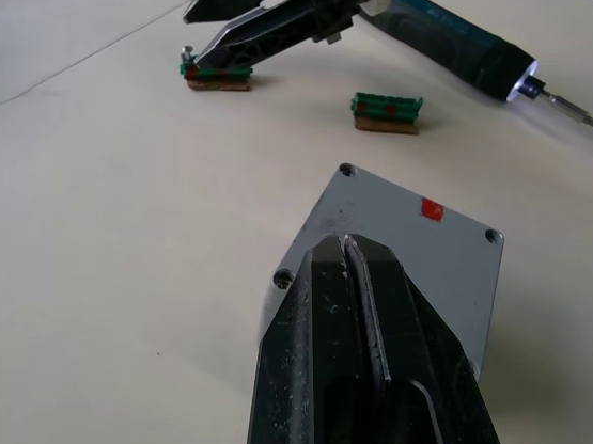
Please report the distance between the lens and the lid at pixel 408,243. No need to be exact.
The depth is 17 centimetres.
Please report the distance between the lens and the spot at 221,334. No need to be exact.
The depth is 19 centimetres.
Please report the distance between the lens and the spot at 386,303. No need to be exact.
The depth is 7 centimetres.
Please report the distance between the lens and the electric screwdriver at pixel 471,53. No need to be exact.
The depth is 32 centimetres.
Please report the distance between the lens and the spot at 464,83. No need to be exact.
The depth is 34 centimetres.
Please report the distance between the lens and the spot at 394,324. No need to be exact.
The depth is 6 centimetres.
